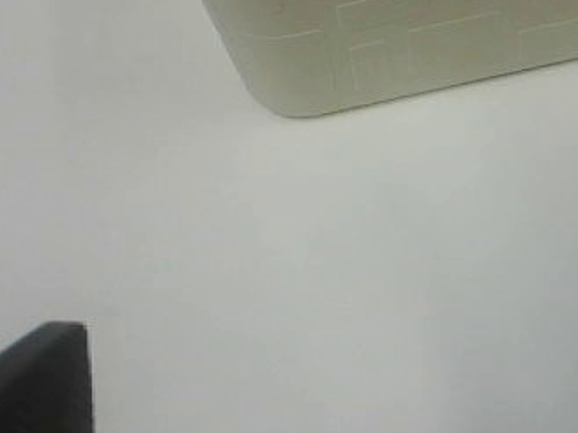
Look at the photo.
Input: How far back from the lens is the spot at x=6, y=149?
a. 16 inches
b. 32 inches
Output: a.
Input: How far back from the lens is the spot at x=359, y=22?
a. 13 inches
b. 8 inches
Output: a.
Input: How far back from the lens is the spot at x=570, y=329?
a. 8 inches
b. 13 inches
Output: b.
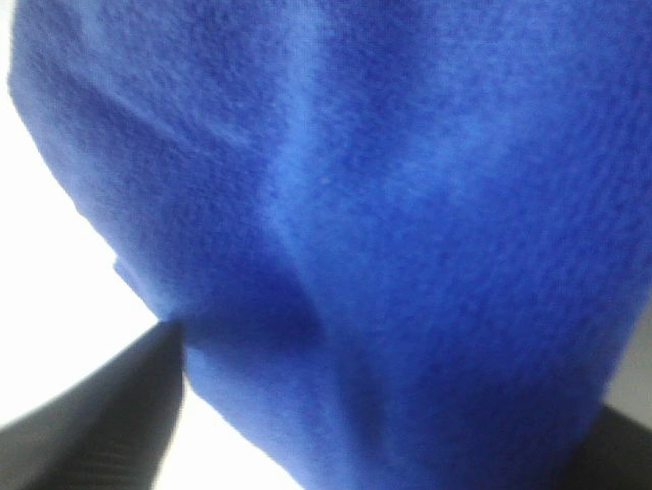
Input: How far back from the lens is the spot at x=565, y=370?
a. 3 inches
b. 2 inches
Output: a.
Input: How far back from the lens is the spot at x=8, y=266?
a. 9 inches
b. 5 inches
c. 3 inches
Output: a.
Input: How far back from the lens is the spot at x=6, y=256?
a. 5 inches
b. 9 inches
Output: b.
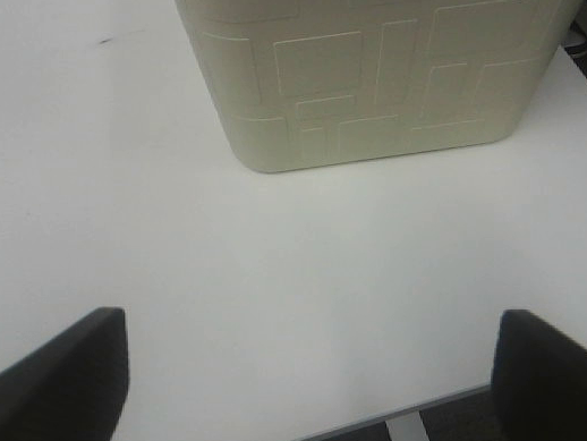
Input: How far back from the lens is the spot at x=534, y=140?
a. 10 inches
b. 7 inches
c. 16 inches
d. 23 inches
Output: c.
Input: How far back from the lens is the spot at x=360, y=167?
a. 15 inches
b. 8 inches
Output: a.
Input: How far back from the lens is the spot at x=275, y=416?
a. 38 inches
b. 18 inches
c. 12 inches
d. 26 inches
Output: c.
